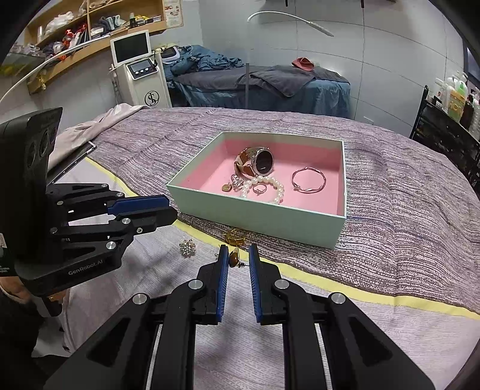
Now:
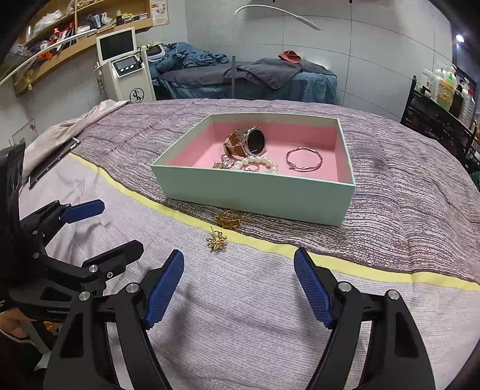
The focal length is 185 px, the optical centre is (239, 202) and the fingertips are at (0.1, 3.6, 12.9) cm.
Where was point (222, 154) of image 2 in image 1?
[232, 174]
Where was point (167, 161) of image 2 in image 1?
[182, 179]
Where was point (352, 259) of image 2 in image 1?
[340, 279]
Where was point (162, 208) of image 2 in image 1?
[177, 222]
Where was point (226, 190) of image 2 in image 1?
[233, 213]
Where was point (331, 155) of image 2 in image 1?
[335, 176]
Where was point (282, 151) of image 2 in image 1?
[289, 171]
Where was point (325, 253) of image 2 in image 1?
[316, 273]
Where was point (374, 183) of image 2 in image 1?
[372, 206]
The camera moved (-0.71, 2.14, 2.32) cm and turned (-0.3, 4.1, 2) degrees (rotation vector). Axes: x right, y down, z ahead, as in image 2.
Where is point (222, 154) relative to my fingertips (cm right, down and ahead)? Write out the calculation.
Match in image 1: (232, 174)
Lens distortion: too large to triangulate
Depth ≈ 26.9 cm
Right of the camera ≈ -2.7 cm
Down from the camera ≈ -7.1 cm
From the fingertips = (right, down, depth) - fingertips = (-2.7, -7.1, 26.9) - (0.1, 3.6, 12.9) = (-2.8, -10.7, 14.0) cm
Between the fingers? no
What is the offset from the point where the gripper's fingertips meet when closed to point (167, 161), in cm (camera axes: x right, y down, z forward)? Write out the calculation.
Match in image 1: (182, 179)
Lens distortion: too large to triangulate
Depth ≈ 20.5 cm
Right of the camera ≈ -8.7 cm
Down from the camera ≈ -4.9 cm
From the fingertips = (right, down, depth) - fingertips = (-8.7, -4.9, 20.5) - (0.1, 3.6, 12.9) = (-8.8, -8.5, 7.6) cm
Between the fingers? no
